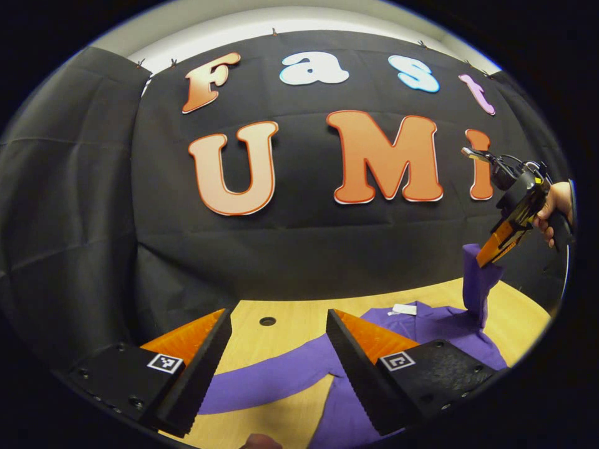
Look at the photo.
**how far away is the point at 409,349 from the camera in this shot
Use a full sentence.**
The estimated depth of the point at 409,349 from the camera is 7.3 cm.

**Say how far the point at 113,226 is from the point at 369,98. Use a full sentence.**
The Euclidean distance from the point at 113,226 to the point at 369,98 measures 118.1 cm.

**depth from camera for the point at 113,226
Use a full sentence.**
Relative to the camera, the point at 113,226 sits at a depth of 59.0 cm.

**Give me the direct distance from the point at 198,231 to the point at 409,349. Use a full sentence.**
The actual distance between the point at 198,231 and the point at 409,349 is close to 81.5 cm.

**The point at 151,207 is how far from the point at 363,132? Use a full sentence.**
The point at 363,132 and the point at 151,207 sit about 93.4 cm from each other.

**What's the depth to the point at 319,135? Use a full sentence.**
From where the picture was taken, the point at 319,135 is about 59.9 cm away.

